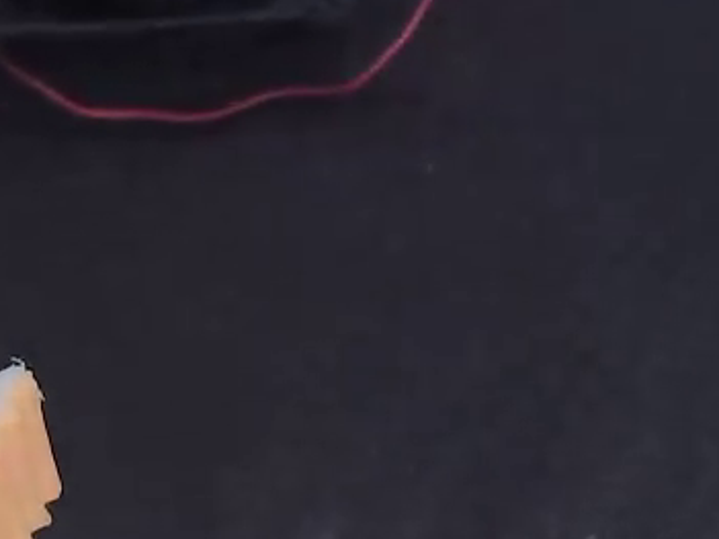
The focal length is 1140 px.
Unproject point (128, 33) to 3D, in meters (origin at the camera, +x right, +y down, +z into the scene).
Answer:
(-0.051, -0.051, 0.239)

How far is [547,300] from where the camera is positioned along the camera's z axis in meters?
0.251

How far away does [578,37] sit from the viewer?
247 mm

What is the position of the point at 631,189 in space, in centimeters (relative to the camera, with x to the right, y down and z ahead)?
(6.2, -1.8, 25.1)

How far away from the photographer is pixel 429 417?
0.252m

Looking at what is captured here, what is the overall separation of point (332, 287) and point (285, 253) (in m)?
0.013

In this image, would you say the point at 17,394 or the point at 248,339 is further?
the point at 248,339

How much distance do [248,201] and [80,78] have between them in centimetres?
4.7

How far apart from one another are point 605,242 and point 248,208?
0.080 m

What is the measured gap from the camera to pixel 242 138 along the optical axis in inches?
9.59

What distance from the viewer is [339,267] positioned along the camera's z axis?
9.74 inches

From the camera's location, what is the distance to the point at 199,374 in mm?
248

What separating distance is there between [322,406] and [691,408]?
8.6 cm

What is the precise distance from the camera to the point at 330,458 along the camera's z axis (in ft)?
0.824

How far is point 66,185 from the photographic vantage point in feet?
0.793

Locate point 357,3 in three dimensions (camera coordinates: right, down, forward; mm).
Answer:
(-1, -58, 243)

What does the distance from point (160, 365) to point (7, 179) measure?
54 millimetres

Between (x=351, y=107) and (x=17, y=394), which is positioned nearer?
(x=17, y=394)

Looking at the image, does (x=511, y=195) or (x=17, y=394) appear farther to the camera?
(x=511, y=195)

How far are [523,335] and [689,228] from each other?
46mm

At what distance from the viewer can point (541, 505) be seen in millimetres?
256
